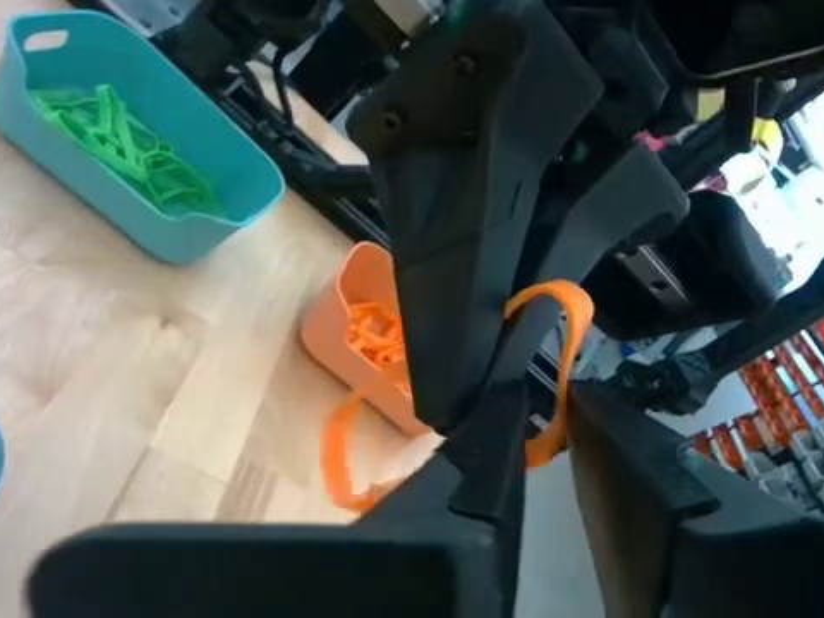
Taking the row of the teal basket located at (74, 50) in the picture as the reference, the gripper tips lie below it.
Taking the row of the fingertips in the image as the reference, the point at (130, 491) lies below it.
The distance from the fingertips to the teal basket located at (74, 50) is 40 cm.
